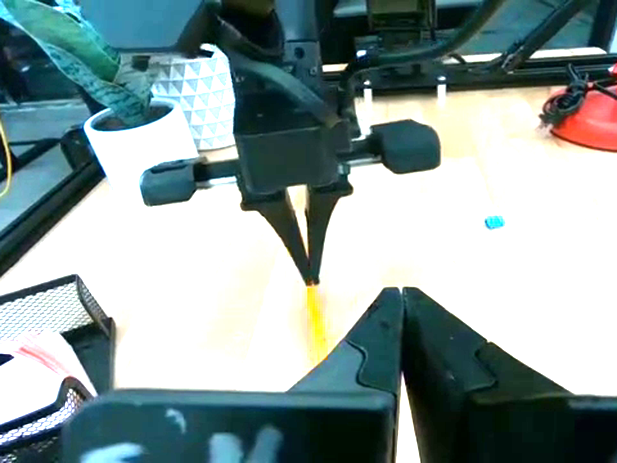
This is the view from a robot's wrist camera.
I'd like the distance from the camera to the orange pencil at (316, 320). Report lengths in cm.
29.3 cm
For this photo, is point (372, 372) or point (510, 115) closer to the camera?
point (372, 372)
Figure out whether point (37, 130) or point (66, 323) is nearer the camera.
point (66, 323)
